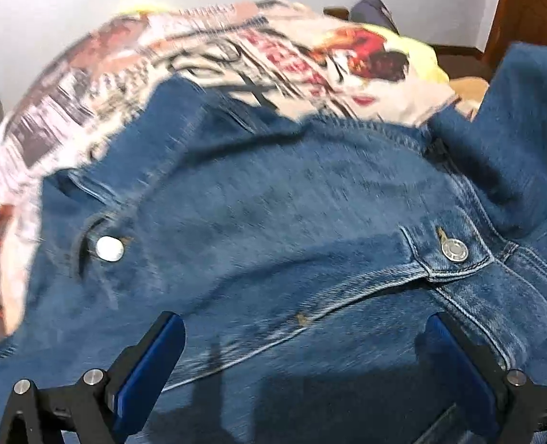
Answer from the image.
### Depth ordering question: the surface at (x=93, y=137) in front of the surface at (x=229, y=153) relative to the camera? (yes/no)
No

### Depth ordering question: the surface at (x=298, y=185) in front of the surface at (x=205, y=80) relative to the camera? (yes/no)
Yes

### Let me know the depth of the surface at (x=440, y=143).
Maybe 19.3 cm.

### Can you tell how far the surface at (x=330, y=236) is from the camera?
Somewhere near 17.5 cm.

